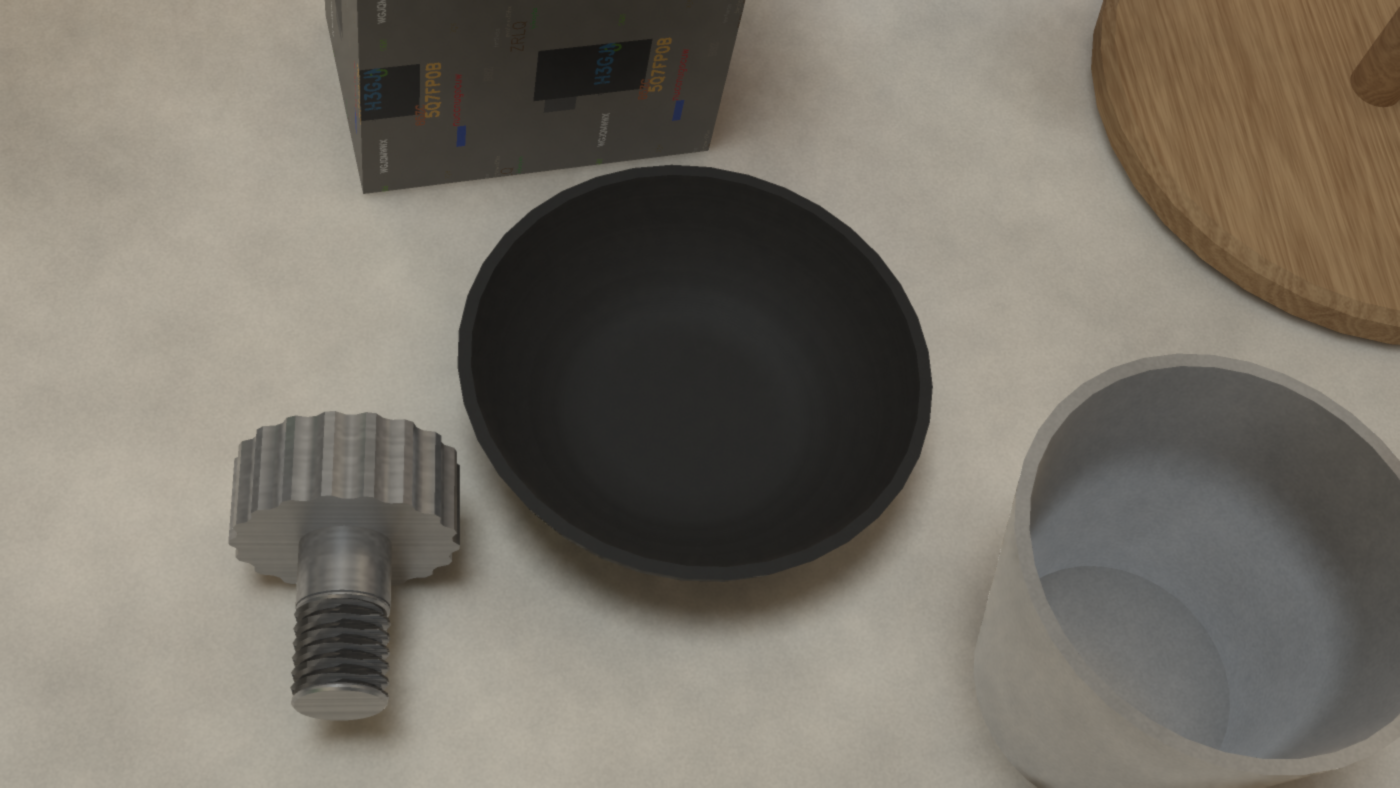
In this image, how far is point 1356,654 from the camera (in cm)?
36.8

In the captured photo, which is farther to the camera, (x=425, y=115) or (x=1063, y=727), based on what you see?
(x=425, y=115)

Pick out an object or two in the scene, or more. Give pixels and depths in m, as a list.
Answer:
- bolt (344, 540): 0.364 m

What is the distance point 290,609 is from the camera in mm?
391

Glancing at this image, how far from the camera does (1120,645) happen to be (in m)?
0.41

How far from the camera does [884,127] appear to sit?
0.48 meters

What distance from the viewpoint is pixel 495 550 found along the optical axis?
0.41 meters

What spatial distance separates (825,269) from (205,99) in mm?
166

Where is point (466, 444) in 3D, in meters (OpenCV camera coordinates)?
(-0.055, 0.012, 0.417)

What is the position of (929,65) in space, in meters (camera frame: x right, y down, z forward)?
(0.064, -0.092, 0.496)

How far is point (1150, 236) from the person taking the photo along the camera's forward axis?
47.8cm

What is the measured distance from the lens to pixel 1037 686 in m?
0.35

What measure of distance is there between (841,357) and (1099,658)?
93mm

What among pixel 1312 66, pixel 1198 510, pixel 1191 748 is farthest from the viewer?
pixel 1312 66

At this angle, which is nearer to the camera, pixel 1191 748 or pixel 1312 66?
pixel 1191 748

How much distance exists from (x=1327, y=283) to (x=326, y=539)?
266mm

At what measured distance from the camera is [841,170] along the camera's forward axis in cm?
47.4

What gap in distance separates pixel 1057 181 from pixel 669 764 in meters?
0.20
